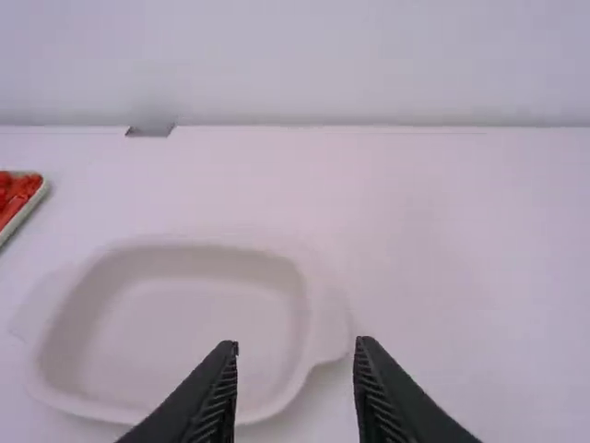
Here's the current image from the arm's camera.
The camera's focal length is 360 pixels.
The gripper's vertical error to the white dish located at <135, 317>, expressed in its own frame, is 12.5cm down.
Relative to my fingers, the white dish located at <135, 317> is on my left.
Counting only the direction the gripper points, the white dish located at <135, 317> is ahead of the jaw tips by 16.3cm.
